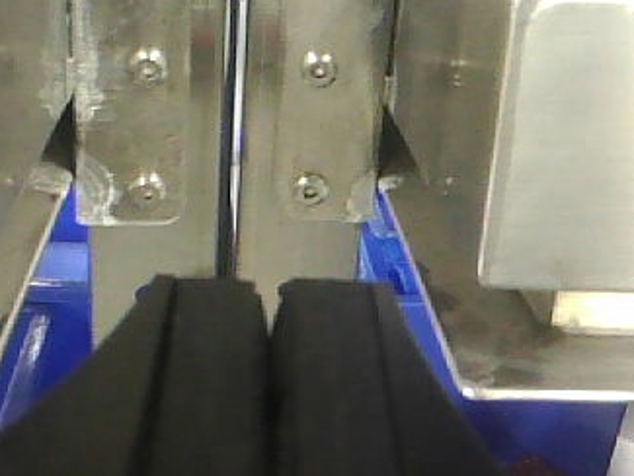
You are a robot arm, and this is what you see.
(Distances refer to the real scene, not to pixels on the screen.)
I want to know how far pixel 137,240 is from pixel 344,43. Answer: 4 inches
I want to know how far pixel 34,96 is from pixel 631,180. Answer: 6 inches
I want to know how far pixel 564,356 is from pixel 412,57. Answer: 4 inches
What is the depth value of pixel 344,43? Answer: 13 inches
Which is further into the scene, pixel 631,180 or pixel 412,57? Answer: pixel 412,57
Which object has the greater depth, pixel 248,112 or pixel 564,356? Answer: pixel 248,112
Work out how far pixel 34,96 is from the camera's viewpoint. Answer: 10 inches
